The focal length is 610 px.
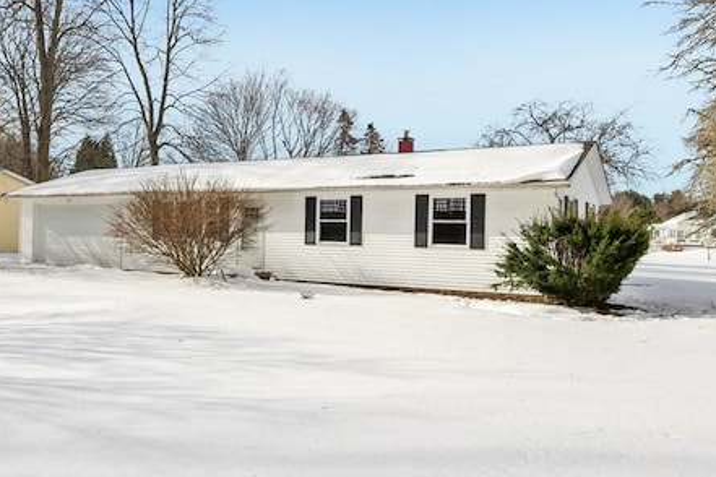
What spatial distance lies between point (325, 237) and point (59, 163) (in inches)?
896

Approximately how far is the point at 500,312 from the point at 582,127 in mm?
27360

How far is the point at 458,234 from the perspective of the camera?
14.4 m

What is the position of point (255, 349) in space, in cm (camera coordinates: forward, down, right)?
(688, 127, -118)

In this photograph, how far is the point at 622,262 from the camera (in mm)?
11885

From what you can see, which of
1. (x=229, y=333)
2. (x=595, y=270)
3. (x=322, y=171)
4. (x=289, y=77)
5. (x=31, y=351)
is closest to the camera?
(x=31, y=351)

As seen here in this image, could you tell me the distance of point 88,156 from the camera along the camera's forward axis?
131 feet

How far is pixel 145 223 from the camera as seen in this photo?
563 inches

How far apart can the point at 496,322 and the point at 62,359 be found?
22.0ft

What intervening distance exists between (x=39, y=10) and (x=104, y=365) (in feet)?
79.4

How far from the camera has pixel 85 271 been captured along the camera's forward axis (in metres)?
16.8

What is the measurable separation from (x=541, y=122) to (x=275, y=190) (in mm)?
25100

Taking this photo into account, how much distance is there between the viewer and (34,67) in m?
31.0

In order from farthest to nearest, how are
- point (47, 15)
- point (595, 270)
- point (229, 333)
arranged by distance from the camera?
point (47, 15) → point (595, 270) → point (229, 333)

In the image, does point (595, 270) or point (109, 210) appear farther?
point (109, 210)

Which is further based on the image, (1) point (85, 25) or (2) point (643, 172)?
(2) point (643, 172)

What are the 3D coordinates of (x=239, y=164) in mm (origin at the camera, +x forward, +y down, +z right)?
(19602, -2425, -3906)

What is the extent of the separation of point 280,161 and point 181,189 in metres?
5.57

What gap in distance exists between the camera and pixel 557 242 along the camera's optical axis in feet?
39.1

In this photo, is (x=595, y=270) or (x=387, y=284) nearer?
(x=595, y=270)

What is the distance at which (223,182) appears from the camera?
16.2m

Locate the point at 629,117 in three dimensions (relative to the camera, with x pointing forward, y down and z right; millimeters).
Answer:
(35268, -6809, 15130)

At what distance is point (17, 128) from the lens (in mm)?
33804
